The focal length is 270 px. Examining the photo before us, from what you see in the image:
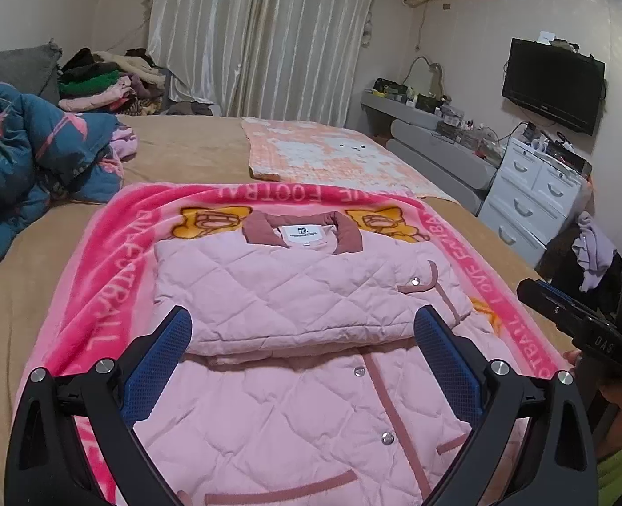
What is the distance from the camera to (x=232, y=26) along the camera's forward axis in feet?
5.747

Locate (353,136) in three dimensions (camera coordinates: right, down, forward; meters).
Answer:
(0.257, -0.682, 1.504)

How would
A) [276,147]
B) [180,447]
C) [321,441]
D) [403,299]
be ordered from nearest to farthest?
[180,447]
[321,441]
[403,299]
[276,147]

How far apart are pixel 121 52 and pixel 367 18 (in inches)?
98.16

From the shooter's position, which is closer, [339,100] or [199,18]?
[199,18]

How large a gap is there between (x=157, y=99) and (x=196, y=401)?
2482 millimetres

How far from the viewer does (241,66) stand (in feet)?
6.663

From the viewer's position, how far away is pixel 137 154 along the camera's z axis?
0.830 meters

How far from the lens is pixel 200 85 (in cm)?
210.2

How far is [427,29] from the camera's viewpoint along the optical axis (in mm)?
1957

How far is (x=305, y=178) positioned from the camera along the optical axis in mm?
842

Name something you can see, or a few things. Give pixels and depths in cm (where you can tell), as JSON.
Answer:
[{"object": "peach blanket", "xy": [327, 156], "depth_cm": 110.2}, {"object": "tan cover", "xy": [195, 147], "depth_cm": 96.2}, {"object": "wall TV", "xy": [550, 84]}, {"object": "pink quilted jacket", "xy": [301, 307], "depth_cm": 32.9}, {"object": "pink football blanket", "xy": [93, 307], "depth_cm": 30.5}, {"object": "crumpled teal flamingo quilt", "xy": [4, 164]}]

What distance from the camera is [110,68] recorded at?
1209 millimetres

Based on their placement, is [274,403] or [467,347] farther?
[274,403]

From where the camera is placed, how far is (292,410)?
0.263 meters

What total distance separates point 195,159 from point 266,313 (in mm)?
766

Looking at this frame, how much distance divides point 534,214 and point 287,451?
5.192 ft

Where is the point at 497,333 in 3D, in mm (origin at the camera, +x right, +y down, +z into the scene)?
(364, 163, 428)
